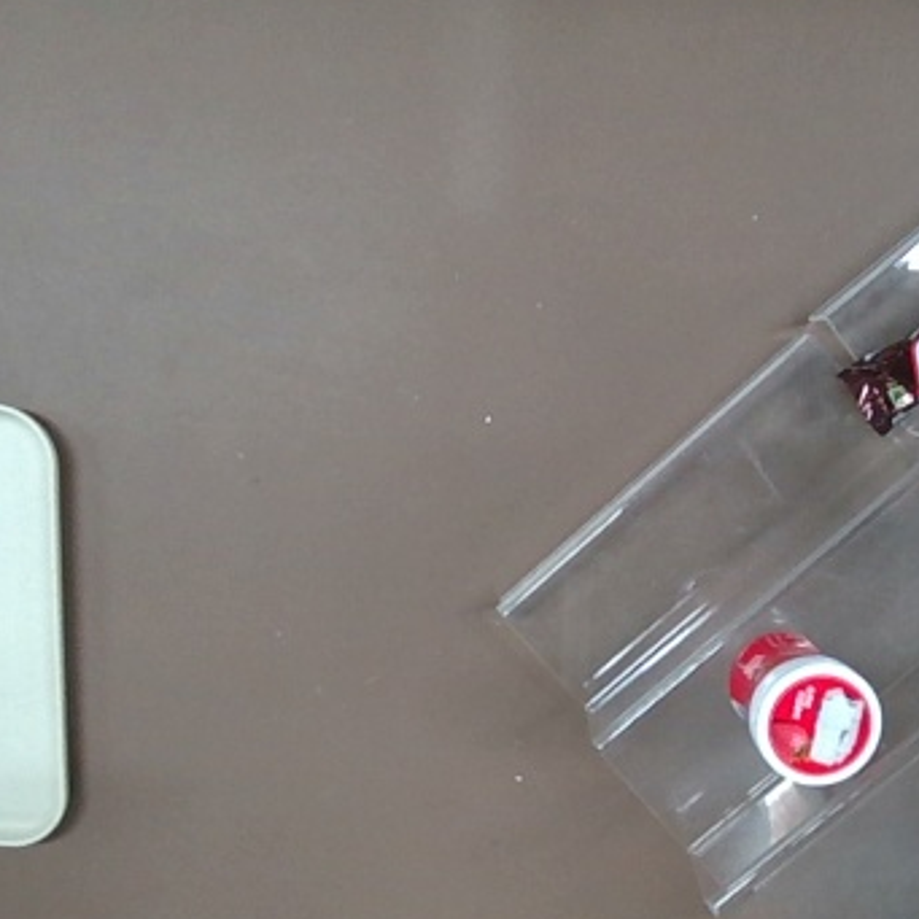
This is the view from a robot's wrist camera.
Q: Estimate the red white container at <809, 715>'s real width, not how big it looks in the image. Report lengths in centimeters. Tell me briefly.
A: The red white container at <809, 715> has a width of 4.6cm.
